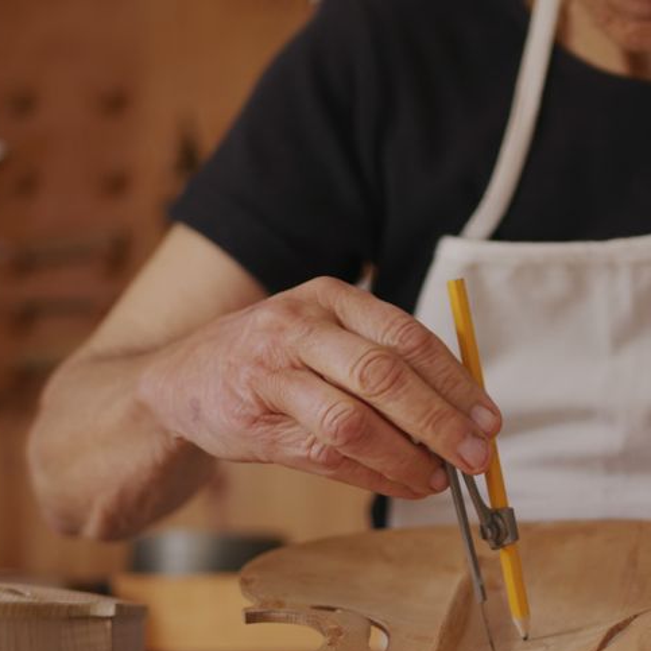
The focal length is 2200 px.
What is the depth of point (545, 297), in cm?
134.8
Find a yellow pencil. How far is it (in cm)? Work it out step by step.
Location: (495, 471)
Edge pixels: (457, 281), (524, 636)
Size in pixels = sqrt((524 - 457)^2 + (636 - 281)^2) = 361 px
Physical size ≈ 17.1 cm
Distance from the camera = focal length * physical size / size in pixels = 2200 * 17.1 / 361 = 104.2 cm
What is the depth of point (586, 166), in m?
1.371
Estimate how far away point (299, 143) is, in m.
1.390
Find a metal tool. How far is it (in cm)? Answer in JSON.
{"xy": [489, 533], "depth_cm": 103.7}
